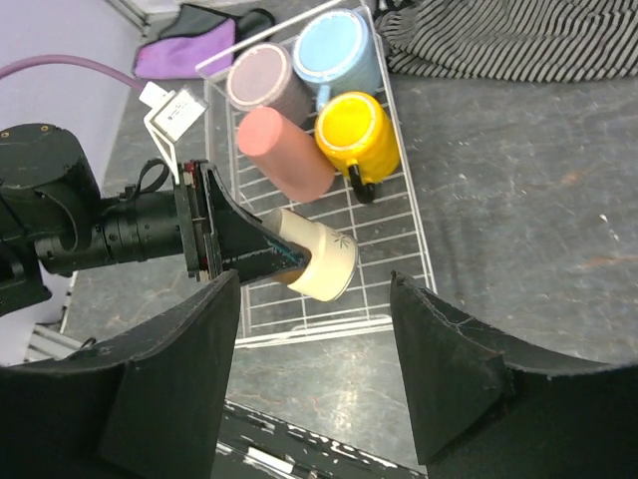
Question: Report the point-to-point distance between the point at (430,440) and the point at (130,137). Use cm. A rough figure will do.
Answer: My estimate is 87 centimetres.

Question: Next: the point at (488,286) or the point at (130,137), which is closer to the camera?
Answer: That would be the point at (488,286).

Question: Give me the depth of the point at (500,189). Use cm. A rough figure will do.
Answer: The depth is 48 centimetres.

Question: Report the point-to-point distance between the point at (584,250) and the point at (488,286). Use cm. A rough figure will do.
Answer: Just about 11 centimetres.

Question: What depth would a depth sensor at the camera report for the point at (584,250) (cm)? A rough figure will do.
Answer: Somewhere near 43 centimetres.

